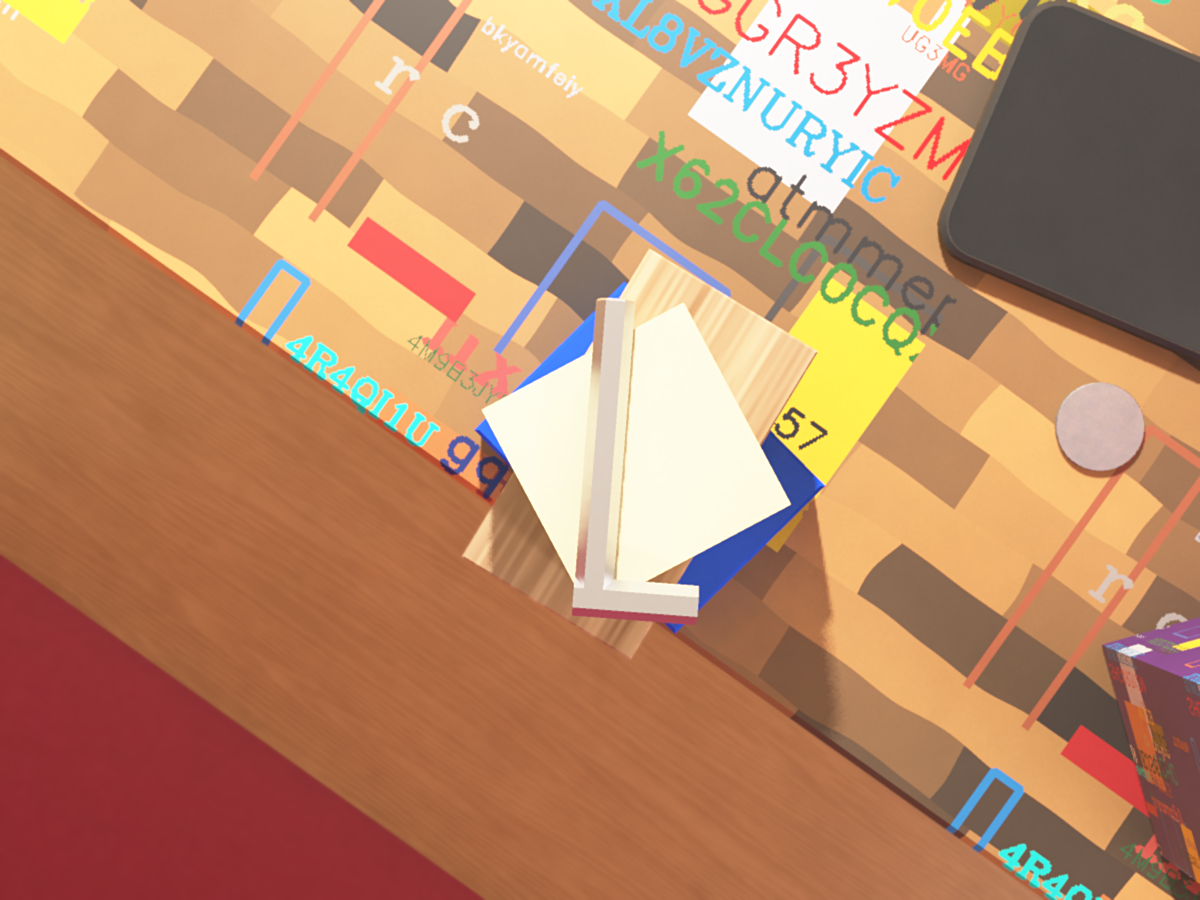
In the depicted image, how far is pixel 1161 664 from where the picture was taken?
506 millimetres

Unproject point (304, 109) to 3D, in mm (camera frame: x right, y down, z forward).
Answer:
(-83, -95, 561)

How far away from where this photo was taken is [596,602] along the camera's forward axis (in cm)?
42.5

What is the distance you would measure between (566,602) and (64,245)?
1.11 m

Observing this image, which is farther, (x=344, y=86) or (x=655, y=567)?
(x=344, y=86)

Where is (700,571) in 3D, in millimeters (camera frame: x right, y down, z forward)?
(26, 32, 528)

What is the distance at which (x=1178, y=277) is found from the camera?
55.3cm

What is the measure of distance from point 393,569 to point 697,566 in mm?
996

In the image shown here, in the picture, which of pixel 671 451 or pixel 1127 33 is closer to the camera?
pixel 671 451

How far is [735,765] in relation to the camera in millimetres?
1506

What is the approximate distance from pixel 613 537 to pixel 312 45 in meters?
0.20

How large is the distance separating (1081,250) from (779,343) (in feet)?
0.39

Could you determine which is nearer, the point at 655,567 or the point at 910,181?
the point at 655,567

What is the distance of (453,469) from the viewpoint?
1.841ft

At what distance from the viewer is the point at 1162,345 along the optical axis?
0.56 meters

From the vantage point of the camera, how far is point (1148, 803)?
0.56 metres

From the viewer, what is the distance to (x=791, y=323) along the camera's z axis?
1.840ft
